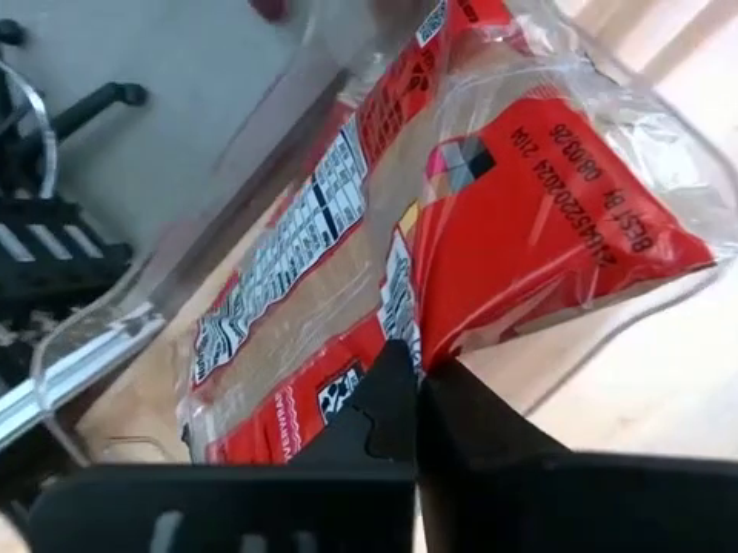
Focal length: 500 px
From this vantage point, how far off is the surface at (275, 36) in cm?
113.7
how far away is the surface at (29, 149) from the camera in this shot
Answer in cm.
117.5
Depth to the surface at (140, 295), please. Answer in cm.
32.4
Find the depth of the surface at (474, 320). Answer in cm.
9.2
Work out how far the surface at (492, 418) is from the camera's viewpoint. Answer in cm.
7.0
What depth does the camera see the surface at (154, 209) at in cm?
123.2
Where along the depth axis is the surface at (134, 177), counting from the camera in cm?
123.5
The surface at (29, 149) is how far from the surface at (154, 209) in cm?
32.5
